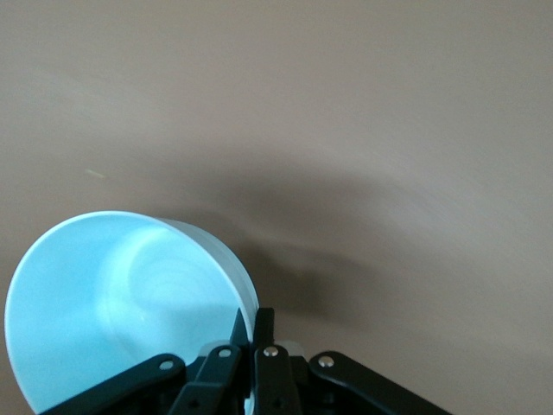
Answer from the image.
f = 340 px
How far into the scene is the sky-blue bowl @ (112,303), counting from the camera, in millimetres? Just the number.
174
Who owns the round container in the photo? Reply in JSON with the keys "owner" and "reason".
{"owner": null, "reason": "The photo can't show who owns the container."}
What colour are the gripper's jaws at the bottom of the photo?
The gripper's jaws are black.
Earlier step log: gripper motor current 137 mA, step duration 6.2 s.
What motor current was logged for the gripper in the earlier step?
The logged gripper motor current was 137 mA.
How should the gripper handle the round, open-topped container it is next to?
Grip it gently by the rim and keep it level so that it doesn't get squashed or tip over.
